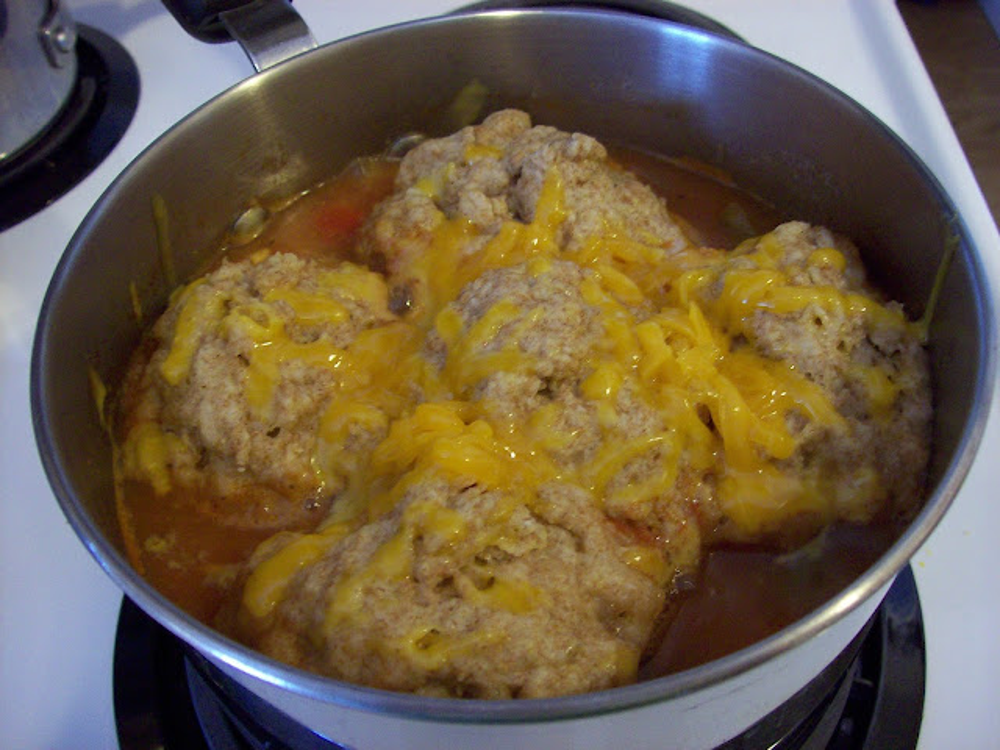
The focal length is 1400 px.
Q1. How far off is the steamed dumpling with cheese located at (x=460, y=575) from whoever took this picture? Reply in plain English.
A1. In this image, the depth of the steamed dumpling with cheese located at (x=460, y=575) is roughly 12 in.

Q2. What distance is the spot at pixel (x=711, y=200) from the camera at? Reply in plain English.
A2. The spot at pixel (x=711, y=200) appears at a camera distance of 16 in.

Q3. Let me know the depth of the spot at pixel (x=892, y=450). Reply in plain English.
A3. Looking through the camera, the spot at pixel (x=892, y=450) is about 13 in away.

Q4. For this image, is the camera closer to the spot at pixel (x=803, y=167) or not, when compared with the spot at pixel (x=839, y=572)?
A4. Nope

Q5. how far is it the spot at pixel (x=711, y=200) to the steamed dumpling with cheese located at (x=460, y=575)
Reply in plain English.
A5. The segment joining the spot at pixel (x=711, y=200) and the steamed dumpling with cheese located at (x=460, y=575) has a length of 6 in.

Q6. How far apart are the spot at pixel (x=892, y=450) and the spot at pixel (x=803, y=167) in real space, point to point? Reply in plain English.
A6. Taking depth into account, the spot at pixel (x=892, y=450) and the spot at pixel (x=803, y=167) are 4 in apart.

